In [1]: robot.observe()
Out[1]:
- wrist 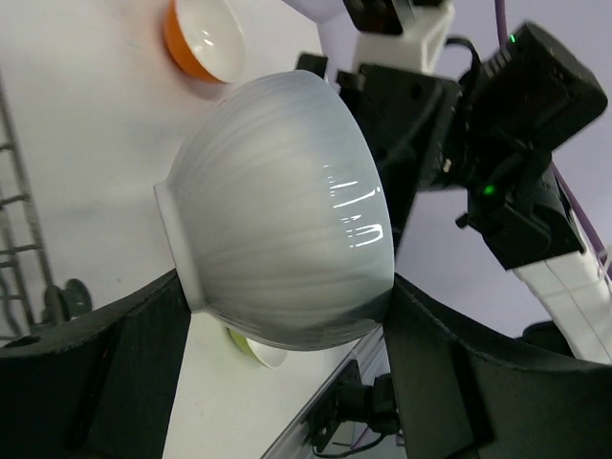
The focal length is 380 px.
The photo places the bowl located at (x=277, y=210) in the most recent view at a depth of 4.4 inches.
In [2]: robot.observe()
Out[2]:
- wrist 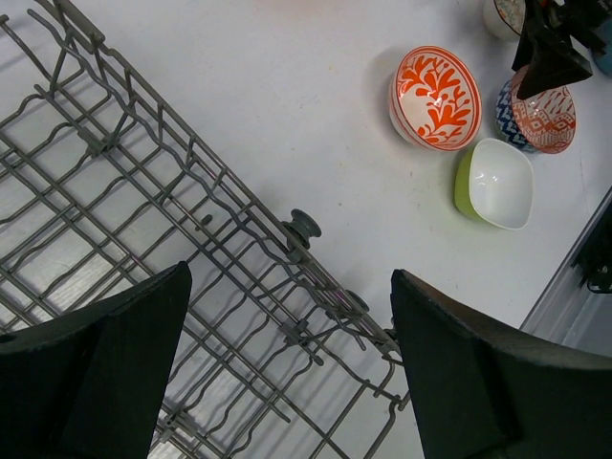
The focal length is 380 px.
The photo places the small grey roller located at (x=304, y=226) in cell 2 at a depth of 11.0 inches.
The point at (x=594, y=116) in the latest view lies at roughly 23.4 inches from the camera.
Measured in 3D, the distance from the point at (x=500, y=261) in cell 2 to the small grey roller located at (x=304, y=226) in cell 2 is 12.8 inches.
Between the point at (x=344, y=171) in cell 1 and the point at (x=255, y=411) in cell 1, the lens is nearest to the point at (x=344, y=171) in cell 1.
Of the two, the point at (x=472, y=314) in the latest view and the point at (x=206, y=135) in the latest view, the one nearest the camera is the point at (x=472, y=314) in the latest view.
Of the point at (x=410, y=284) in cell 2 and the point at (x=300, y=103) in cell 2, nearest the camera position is the point at (x=410, y=284) in cell 2.
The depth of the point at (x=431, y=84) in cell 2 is 17.0 inches.
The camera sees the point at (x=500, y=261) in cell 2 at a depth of 18.9 inches.
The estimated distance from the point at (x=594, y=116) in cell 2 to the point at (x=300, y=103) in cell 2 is 20.2 inches.
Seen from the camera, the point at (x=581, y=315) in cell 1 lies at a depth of 12.8 inches.
